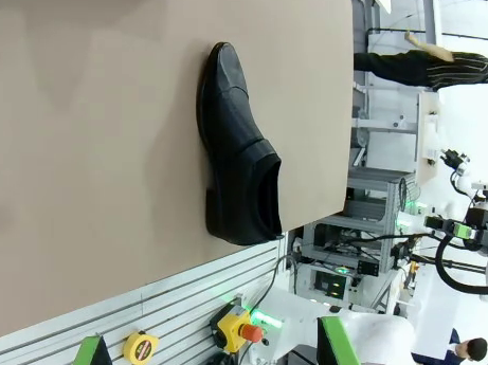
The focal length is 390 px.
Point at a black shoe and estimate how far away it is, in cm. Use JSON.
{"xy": [242, 205], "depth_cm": 47.8}
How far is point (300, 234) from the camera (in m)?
3.007
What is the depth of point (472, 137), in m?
2.816
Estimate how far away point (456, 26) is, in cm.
280.2
